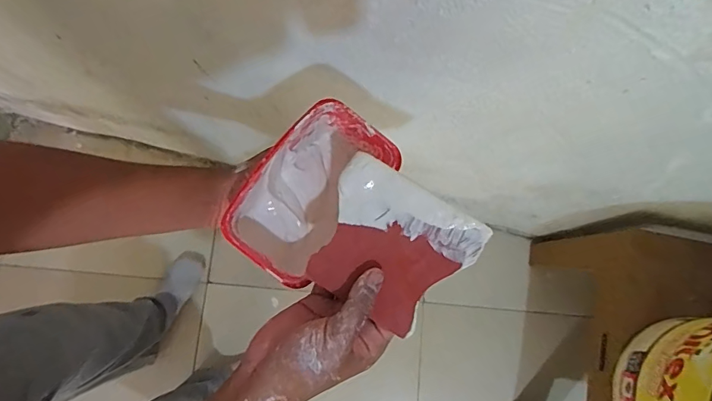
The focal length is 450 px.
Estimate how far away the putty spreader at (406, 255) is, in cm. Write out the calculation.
Edges: (339, 179), (475, 262)
Physical size ≈ 12.6 cm
Size in pixels = sqrt((475 - 339)^2 + (262 - 179)^2) = 159 px
Distance = focal length * physical size / size in pixels = 450 * 12.6 / 159 = 35.7 cm
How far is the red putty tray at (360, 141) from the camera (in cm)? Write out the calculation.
Edges: (363, 119), (253, 263)
Physical size ≈ 17.1 cm
Size in pixels = sqrt((363 - 253)^2 + (263 - 119)^2) = 181 px
Distance = focal length * physical size / size in pixels = 450 * 17.1 / 181 = 42.5 cm
